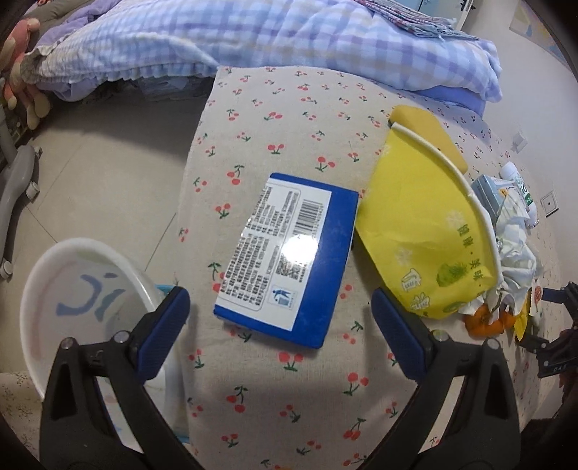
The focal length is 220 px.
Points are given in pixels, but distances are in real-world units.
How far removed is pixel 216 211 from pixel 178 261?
44 millimetres

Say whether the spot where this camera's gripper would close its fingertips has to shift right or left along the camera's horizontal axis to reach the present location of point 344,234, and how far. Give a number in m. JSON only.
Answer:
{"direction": "right", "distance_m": 0.034}

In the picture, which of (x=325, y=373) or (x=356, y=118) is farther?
(x=356, y=118)

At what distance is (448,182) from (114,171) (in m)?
0.729

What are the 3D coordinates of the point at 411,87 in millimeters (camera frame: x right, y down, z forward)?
(200, -214, 245)

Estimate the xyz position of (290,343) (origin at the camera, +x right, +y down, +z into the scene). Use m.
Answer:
(0.006, 0.065, 0.115)

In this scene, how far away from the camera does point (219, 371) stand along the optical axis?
0.350 ft

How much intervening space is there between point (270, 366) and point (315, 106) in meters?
0.228

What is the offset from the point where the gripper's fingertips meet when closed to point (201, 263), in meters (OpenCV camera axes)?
(-0.051, -0.012, 0.005)

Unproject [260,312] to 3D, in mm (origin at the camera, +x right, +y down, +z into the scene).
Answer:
(-10, 40, 100)

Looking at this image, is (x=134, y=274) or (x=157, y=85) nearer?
(x=134, y=274)

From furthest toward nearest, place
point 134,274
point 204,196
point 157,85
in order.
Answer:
point 157,85
point 204,196
point 134,274

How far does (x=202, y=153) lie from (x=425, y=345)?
0.196 metres

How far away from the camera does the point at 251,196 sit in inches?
6.15

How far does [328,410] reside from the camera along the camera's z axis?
0.096m

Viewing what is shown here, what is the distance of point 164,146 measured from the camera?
562 mm

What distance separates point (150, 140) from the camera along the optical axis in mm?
568

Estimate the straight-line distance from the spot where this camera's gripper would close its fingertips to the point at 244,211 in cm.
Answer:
5.6

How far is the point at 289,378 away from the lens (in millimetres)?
106

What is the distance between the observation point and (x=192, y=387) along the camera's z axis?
0.101m

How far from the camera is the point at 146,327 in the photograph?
70 mm

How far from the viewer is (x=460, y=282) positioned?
9.1cm

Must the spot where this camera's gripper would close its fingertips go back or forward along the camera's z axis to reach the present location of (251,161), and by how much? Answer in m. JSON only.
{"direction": "forward", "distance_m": 0.040}

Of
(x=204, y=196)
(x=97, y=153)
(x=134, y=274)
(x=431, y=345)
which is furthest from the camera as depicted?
(x=97, y=153)

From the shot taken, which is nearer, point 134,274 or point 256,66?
point 134,274

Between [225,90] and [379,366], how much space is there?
0.296 metres

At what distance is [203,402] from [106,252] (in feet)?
0.411
